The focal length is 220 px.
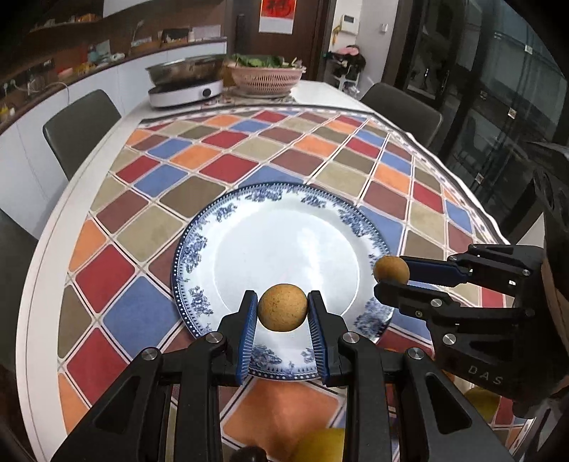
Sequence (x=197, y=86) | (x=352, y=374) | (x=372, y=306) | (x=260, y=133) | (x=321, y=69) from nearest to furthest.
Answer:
(x=352, y=374)
(x=372, y=306)
(x=260, y=133)
(x=197, y=86)
(x=321, y=69)

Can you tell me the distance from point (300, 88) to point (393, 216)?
729 millimetres

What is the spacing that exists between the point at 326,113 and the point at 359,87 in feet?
5.48

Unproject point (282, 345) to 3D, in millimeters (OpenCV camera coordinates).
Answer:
(0, 80, 155)

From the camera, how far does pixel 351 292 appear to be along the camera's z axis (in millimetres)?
193

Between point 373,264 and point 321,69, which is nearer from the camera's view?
point 373,264

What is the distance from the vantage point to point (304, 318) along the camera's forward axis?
0.11m

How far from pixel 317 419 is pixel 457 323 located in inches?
4.80

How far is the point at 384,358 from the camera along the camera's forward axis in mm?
68

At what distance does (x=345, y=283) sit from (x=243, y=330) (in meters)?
0.14

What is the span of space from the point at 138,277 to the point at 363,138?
489 mm

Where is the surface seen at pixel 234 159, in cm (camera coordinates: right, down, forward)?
(-7.4, -12.8, 32.0)

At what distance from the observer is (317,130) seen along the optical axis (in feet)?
1.38

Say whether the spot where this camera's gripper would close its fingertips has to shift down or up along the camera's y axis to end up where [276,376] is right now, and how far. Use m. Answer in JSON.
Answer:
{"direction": "down", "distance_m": 0.061}

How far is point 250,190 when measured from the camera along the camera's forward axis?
0.25 meters

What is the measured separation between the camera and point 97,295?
0.16 meters

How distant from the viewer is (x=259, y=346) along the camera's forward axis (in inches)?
5.95

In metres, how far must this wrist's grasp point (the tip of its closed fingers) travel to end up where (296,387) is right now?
0.08

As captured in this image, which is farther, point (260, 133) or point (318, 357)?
point (260, 133)

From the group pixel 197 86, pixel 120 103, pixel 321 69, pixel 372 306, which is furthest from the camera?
pixel 321 69

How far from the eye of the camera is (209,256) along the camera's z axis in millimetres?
200

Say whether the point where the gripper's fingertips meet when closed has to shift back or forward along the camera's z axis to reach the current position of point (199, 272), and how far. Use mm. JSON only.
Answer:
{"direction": "forward", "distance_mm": 55}

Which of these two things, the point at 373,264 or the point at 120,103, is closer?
the point at 373,264

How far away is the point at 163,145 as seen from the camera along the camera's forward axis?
34.7cm

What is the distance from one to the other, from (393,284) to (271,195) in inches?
6.95

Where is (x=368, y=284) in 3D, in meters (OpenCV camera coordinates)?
(0.083, 0.041, 0.195)

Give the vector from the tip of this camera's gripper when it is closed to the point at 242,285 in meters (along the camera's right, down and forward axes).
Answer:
(-0.035, 0.004, 0.058)
